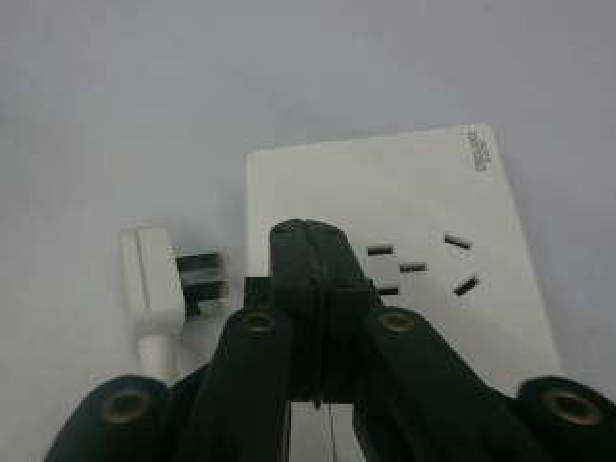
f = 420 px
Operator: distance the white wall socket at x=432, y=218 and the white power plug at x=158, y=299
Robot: 3.4 in
